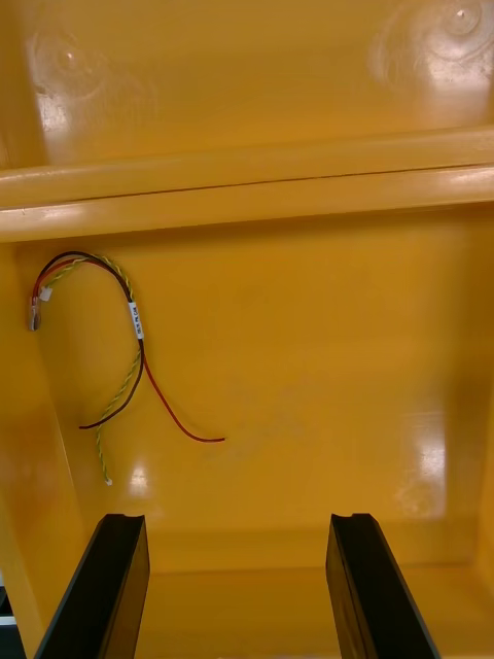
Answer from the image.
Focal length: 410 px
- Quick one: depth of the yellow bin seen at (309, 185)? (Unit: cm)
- 17.6 cm
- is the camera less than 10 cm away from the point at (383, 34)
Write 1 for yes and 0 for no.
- 0
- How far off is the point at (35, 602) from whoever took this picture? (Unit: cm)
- 25.3 cm
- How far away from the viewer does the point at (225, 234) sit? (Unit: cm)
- 24.5 cm
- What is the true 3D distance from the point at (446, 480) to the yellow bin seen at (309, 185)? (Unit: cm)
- 24.1 cm
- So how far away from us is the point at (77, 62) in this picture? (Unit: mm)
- 218 mm
